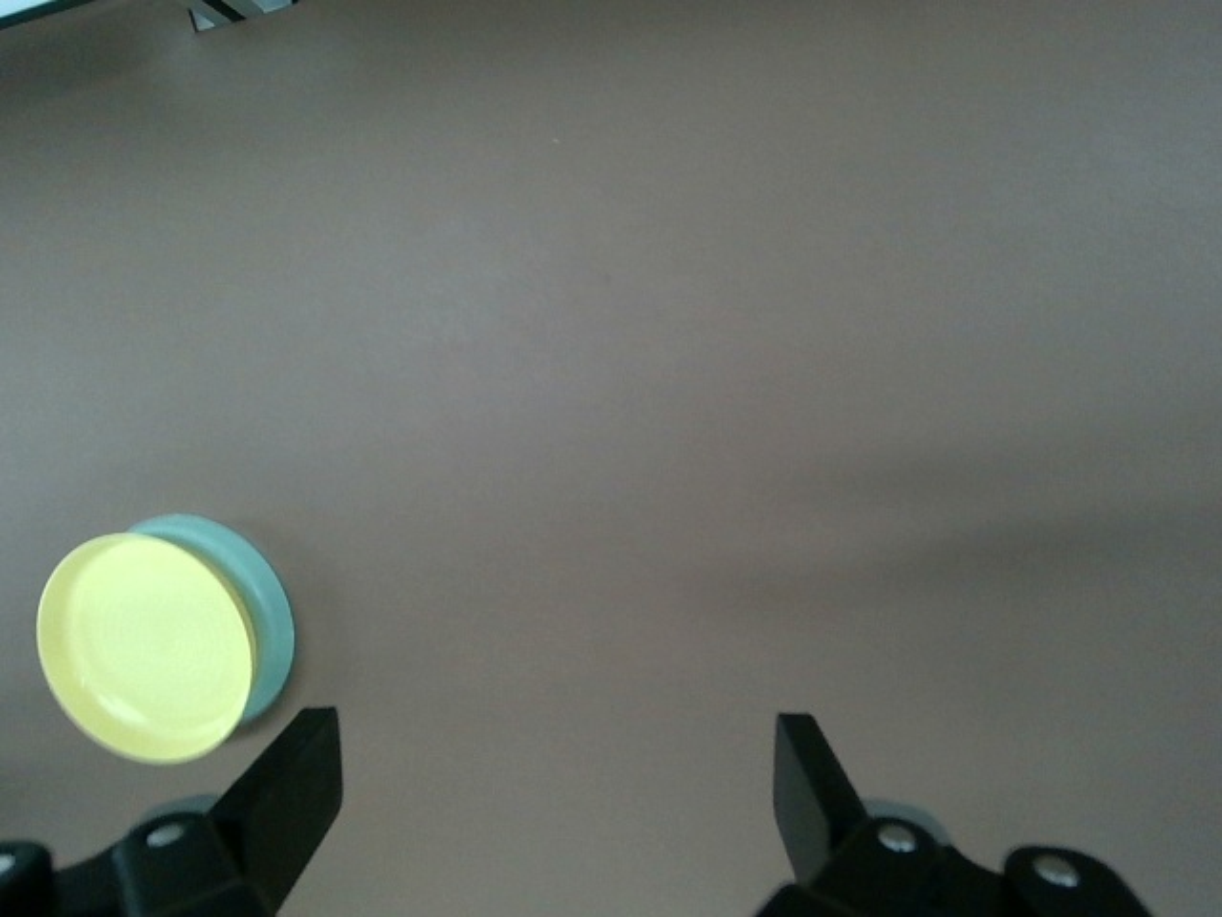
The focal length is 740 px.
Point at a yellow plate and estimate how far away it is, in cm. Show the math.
Position in the image: (146, 654)
Opposite edges: (41, 607), (249, 690)
Size in pixels = √((249 − 41)² + (690 − 607)²) = 224 px
True size ≈ 18.0 cm
Depth = focal length × true size / size in pixels = 740 × 18.0 / 224 = 59.5 cm
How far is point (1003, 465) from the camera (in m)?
0.496
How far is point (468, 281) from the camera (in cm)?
53.8
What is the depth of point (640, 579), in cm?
54.7
